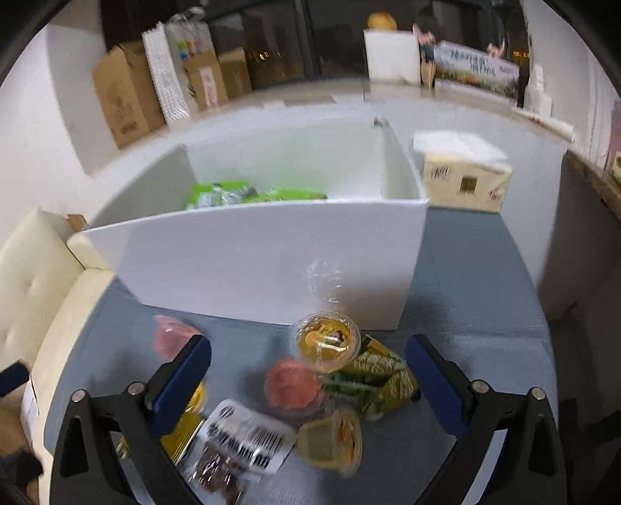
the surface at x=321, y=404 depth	14.3 centimeters
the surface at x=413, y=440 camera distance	12.0 centimeters
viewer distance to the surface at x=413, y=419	13.0 centimeters
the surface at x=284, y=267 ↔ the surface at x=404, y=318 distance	11.3 centimeters
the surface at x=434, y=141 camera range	22.5 centimeters
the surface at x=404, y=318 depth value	18.6 centimeters
